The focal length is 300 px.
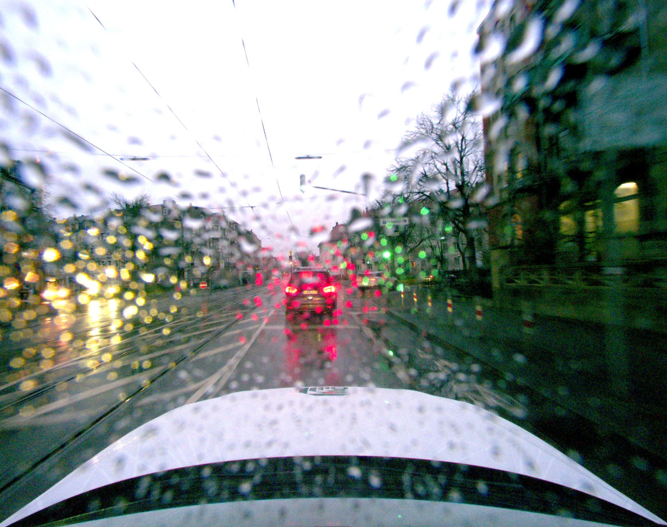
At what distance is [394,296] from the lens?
18.4m

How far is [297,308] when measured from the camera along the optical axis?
9.65 m

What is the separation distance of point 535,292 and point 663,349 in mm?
4032

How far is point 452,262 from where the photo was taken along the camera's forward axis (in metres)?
61.5

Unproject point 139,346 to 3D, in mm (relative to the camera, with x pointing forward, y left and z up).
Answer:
(6482, 4370, -1832)

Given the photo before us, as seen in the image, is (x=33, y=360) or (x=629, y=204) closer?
(x=33, y=360)

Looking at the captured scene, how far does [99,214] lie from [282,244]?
75.2 ft

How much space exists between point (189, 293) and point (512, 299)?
2430cm

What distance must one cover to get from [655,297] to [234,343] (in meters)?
8.41

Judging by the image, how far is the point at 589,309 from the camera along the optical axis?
23.9 feet

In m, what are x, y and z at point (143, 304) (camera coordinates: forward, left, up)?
(30.78, 20.19, -4.32)

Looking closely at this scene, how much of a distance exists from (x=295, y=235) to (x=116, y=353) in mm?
22638

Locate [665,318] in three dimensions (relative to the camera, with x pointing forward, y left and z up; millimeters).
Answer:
(5830, -6081, -1002)

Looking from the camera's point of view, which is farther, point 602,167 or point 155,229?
point 155,229

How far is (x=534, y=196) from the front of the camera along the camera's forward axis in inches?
650

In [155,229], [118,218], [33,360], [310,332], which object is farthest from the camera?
[155,229]

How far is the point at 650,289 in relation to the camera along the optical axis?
240 inches

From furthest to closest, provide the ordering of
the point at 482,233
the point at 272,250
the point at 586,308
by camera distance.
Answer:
the point at 272,250, the point at 482,233, the point at 586,308

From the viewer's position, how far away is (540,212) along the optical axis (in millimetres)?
13485

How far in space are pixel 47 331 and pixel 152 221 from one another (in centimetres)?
3237

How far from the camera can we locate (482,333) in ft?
22.1

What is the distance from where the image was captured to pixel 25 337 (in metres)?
8.52
